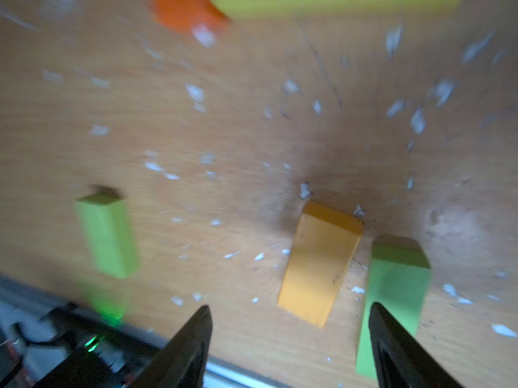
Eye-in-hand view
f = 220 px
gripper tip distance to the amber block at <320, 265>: 3 cm
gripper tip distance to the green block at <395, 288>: 5 cm
